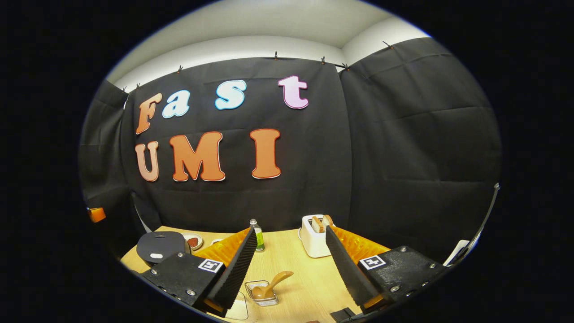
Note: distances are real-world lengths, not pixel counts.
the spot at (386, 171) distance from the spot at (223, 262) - 82.6 cm
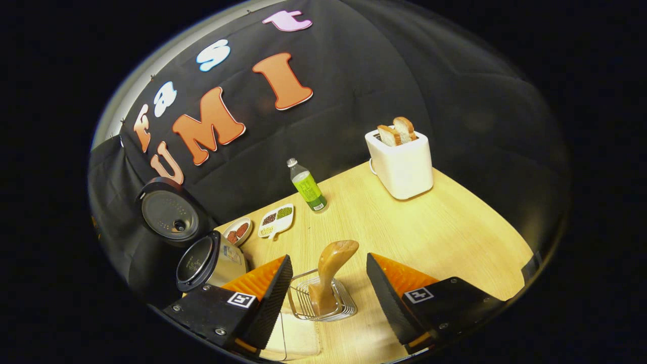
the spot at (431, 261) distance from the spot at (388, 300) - 23.1 cm
